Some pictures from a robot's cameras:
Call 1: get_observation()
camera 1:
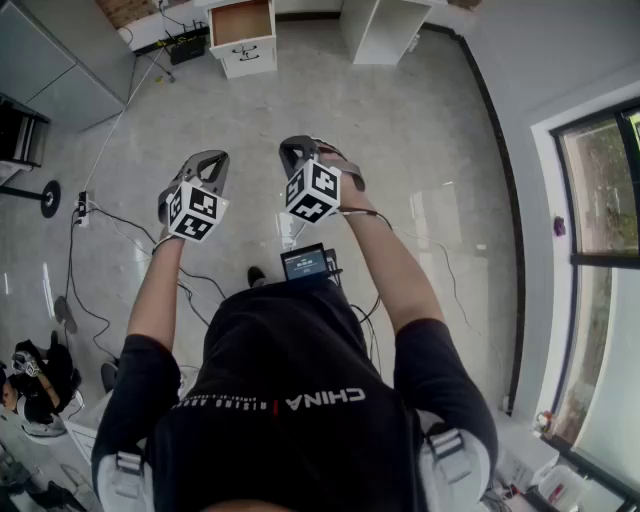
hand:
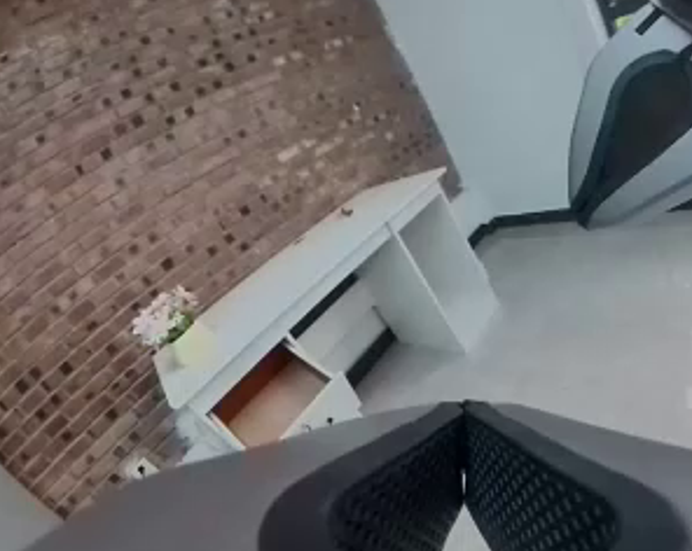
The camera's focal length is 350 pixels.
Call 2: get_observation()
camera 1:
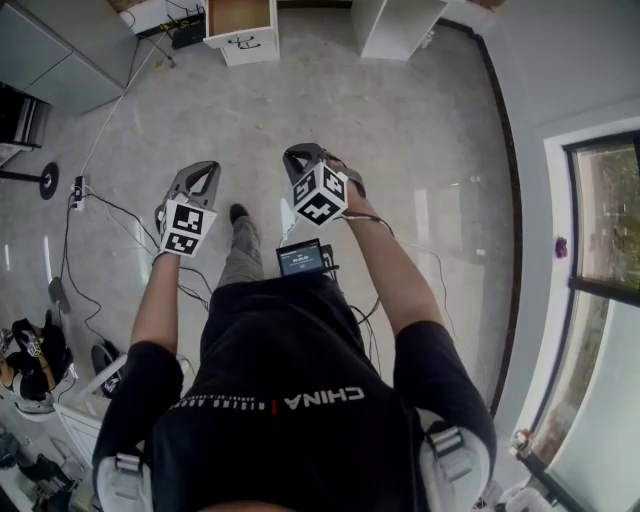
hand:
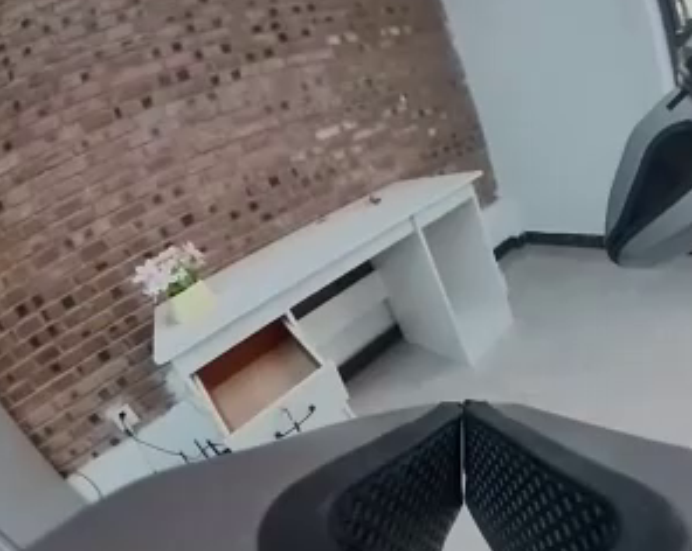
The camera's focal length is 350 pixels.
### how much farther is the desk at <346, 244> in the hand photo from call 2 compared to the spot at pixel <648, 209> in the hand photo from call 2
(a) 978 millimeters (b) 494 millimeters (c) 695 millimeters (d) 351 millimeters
a

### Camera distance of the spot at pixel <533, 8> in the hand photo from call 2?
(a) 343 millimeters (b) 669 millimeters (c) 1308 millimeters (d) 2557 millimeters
c

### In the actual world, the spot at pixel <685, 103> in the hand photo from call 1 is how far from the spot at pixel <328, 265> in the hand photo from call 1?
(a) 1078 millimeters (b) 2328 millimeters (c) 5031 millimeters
a

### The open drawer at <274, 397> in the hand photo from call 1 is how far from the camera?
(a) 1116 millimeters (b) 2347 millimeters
a

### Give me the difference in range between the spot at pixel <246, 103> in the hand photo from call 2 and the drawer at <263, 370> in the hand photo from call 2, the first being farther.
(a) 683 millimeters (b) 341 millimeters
b

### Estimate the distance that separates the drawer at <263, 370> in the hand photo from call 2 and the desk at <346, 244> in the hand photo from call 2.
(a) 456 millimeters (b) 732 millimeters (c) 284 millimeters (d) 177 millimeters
a

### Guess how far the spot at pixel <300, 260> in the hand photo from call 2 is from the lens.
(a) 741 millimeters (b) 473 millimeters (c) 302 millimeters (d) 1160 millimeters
d

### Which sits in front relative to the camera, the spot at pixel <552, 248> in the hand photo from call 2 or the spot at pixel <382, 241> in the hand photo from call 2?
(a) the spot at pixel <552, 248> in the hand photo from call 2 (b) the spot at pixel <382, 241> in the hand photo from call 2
b

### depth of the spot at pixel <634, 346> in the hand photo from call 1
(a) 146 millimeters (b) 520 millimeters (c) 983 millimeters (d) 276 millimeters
c

